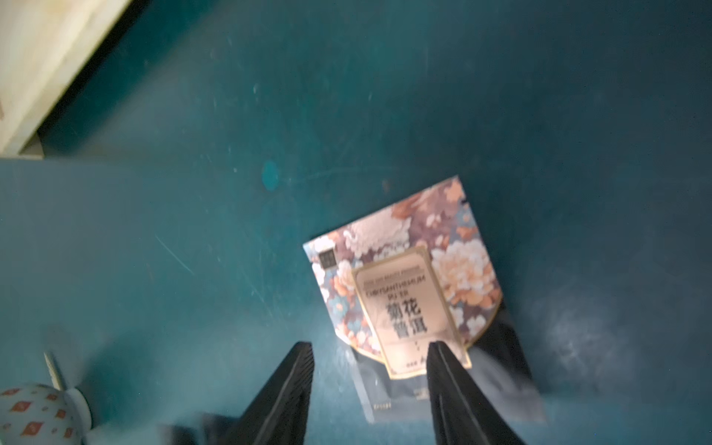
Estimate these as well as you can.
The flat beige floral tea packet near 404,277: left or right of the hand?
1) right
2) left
1) right
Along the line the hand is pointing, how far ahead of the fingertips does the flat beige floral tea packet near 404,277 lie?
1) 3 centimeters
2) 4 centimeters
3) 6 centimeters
1) 3 centimeters
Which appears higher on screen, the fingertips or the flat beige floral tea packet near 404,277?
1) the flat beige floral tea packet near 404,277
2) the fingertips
1) the flat beige floral tea packet near 404,277
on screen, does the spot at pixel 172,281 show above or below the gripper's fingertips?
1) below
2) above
2) above
